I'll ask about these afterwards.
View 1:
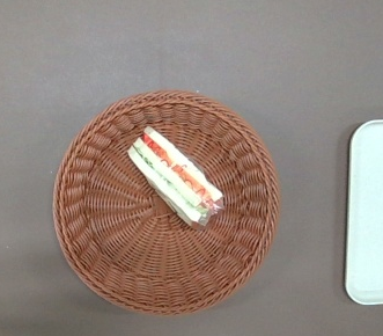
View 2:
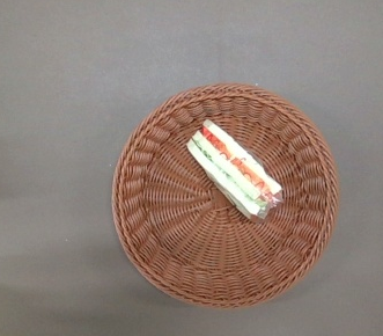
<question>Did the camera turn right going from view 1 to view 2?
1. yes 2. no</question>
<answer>2. no</answer>
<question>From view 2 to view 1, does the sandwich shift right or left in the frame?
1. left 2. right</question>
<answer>1. left</answer>
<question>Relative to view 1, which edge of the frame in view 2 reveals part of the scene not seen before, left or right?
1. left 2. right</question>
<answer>1. left</answer>
